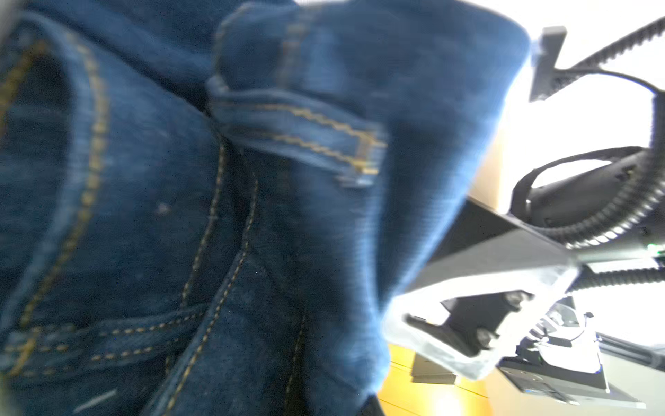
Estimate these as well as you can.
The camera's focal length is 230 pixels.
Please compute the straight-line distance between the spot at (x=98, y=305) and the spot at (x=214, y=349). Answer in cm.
3.4
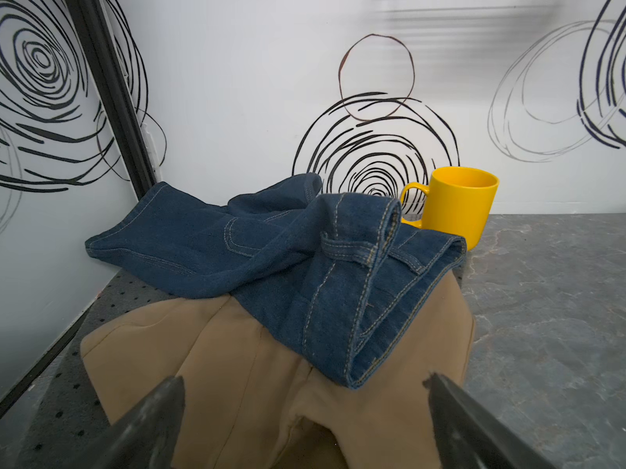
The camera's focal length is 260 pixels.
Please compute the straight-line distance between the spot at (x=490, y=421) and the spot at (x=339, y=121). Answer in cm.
43.9
